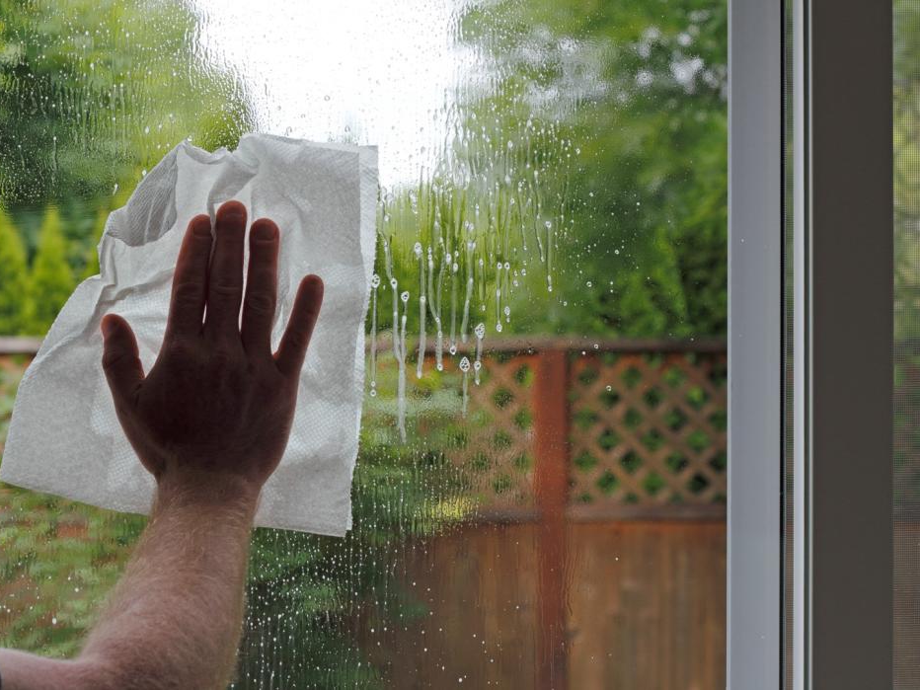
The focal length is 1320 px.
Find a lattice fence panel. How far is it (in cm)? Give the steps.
Pixel: (468, 430)
Edges: (378, 369), (534, 461)
Size in pixels = sqrt((534 - 378)^2 + (461 - 369)^2) = 181 px
Real size ≈ 50.4 cm
Depth = focal length * real size / size in pixels = 1320 * 50.4 / 181 = 367.6 cm
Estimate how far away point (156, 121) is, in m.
3.53
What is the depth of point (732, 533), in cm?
377.6
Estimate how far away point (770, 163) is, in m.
3.69
